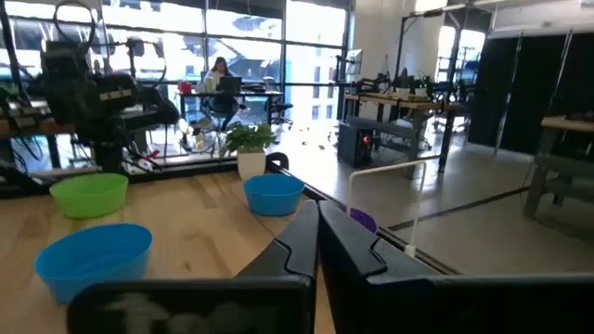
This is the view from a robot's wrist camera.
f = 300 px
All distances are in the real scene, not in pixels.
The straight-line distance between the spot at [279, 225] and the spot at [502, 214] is 2.76 metres.
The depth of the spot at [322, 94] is 5.05 metres.
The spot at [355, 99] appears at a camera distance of 3.85 metres.
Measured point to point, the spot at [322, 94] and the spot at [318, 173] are 2.02 metres apart.
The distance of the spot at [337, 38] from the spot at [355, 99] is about 1.62 metres.
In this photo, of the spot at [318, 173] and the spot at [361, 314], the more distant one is the spot at [318, 173].
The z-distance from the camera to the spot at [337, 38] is 4.90 metres.
